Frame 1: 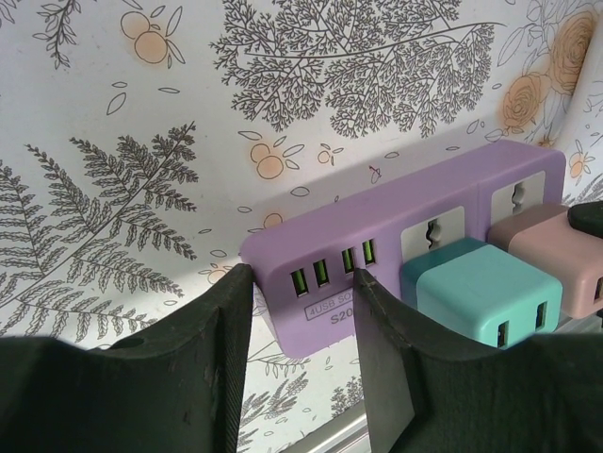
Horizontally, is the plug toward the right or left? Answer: right
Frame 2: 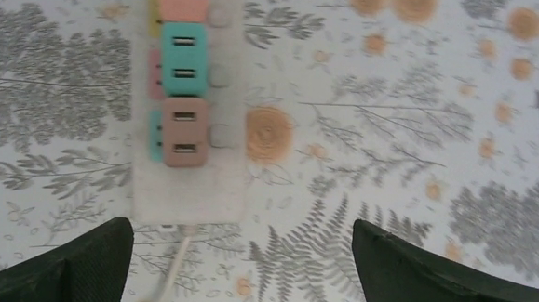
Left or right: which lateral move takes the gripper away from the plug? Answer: right
